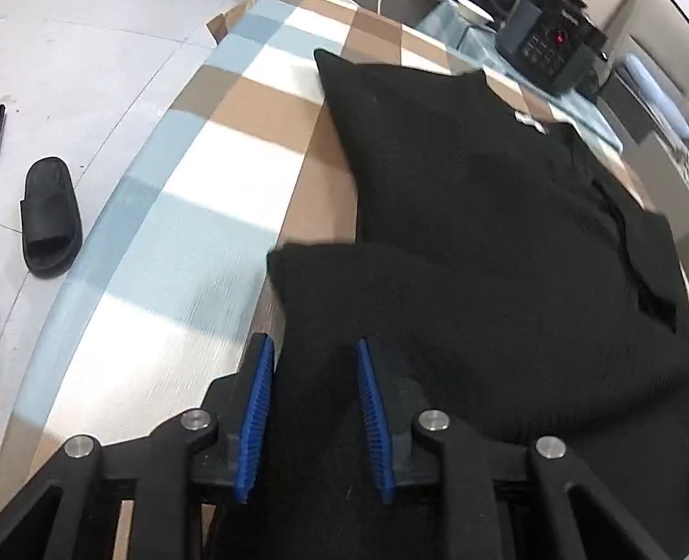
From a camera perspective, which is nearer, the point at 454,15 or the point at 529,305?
the point at 529,305

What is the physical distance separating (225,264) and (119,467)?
11.6 centimetres

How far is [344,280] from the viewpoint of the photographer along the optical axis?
0.165 meters

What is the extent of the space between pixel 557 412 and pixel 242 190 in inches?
7.90

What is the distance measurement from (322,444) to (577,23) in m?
1.030

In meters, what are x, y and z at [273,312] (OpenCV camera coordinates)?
(-0.031, 0.014, 0.168)

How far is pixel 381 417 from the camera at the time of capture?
84 mm

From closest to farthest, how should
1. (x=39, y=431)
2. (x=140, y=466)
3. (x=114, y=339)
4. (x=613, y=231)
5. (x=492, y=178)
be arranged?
(x=140, y=466)
(x=39, y=431)
(x=114, y=339)
(x=492, y=178)
(x=613, y=231)

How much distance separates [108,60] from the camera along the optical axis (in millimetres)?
857

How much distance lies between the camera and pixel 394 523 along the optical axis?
4.86 inches

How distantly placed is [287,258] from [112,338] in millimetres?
81

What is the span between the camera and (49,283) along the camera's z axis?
21.22 inches

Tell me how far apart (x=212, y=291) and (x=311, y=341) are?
0.050 m

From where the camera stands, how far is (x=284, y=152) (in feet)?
0.727

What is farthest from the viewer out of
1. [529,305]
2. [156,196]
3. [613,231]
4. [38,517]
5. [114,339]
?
[613,231]

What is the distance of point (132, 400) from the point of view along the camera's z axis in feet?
0.409

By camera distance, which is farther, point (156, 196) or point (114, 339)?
point (156, 196)

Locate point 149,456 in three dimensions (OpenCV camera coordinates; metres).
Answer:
(-0.037, 0.035, 0.063)

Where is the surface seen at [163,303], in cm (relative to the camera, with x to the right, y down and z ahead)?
(-7.5, 1.1, 14.9)

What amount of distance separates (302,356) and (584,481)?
10.5 cm

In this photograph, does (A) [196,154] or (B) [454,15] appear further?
(B) [454,15]

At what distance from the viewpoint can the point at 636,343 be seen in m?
0.233

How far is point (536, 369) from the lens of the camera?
18.2 cm
